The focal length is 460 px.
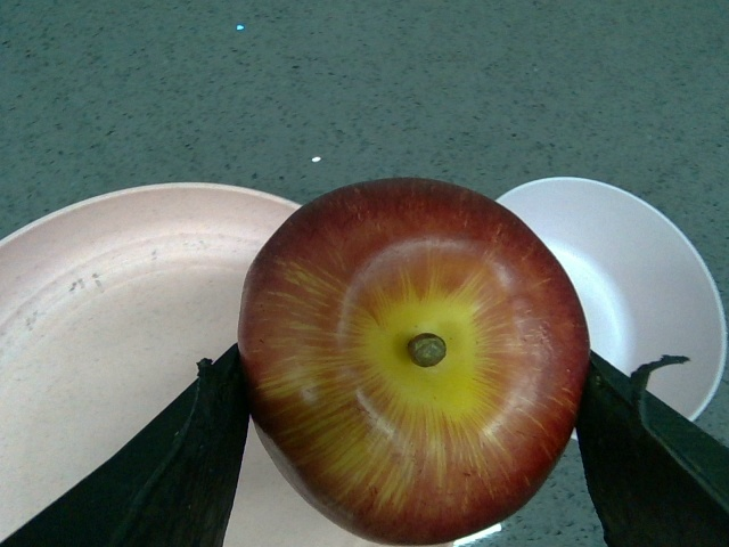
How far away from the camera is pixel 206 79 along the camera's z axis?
26.6 centimetres

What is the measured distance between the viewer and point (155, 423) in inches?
2.88

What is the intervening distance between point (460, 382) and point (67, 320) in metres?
0.189

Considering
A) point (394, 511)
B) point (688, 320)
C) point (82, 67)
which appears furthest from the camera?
point (82, 67)

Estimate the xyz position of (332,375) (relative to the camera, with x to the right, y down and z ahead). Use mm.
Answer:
(-6, 17, 81)

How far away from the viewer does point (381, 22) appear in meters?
0.302

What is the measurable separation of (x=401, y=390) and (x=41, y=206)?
0.230m

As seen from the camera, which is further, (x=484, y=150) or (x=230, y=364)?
(x=484, y=150)

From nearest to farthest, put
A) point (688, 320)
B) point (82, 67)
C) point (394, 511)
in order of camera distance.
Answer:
point (394, 511) → point (688, 320) → point (82, 67)

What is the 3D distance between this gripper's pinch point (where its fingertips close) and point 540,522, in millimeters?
154

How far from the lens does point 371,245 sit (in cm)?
8.5

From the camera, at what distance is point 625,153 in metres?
0.289

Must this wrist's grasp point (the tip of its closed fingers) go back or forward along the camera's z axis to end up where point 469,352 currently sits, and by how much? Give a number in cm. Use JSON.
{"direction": "back", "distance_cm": 1.8}

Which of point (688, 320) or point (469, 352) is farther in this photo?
point (688, 320)

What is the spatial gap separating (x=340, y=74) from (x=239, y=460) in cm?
25.1

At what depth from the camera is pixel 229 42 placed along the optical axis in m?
0.279

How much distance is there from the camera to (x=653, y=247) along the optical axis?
0.220 meters

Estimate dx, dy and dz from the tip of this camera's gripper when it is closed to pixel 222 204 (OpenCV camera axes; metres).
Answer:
(-0.075, -0.054, 0.108)

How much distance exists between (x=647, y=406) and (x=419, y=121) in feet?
0.757

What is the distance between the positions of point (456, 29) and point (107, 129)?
0.231 meters

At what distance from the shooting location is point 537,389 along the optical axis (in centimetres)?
8.2

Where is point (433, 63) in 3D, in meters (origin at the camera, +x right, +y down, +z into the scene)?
(0.045, -0.142, 0.294)

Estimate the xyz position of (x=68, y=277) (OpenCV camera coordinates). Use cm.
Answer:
(-13.1, -0.2, 20.1)

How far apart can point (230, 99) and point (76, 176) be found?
0.304 ft

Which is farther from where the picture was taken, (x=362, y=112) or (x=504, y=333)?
(x=362, y=112)

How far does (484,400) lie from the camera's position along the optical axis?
0.082 metres

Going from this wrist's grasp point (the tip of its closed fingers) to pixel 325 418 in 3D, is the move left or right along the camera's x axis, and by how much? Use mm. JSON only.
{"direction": "left", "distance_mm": 17}
